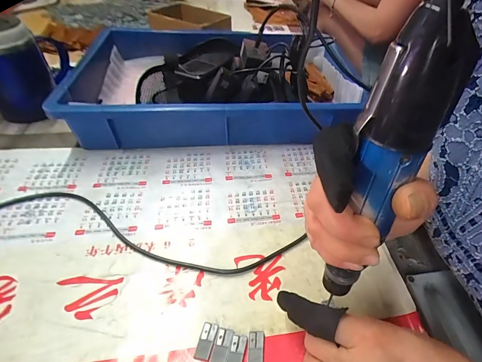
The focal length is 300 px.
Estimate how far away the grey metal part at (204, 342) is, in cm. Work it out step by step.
Edge pixels: (212, 323), (200, 360)
Real span ≈ 3.4 cm
Span in the image = √((212 - 200)² + (360 - 323)²) = 39 px
Depth = focal length · real span / span in the image = 300 · 3.4 / 39 = 26.2 cm
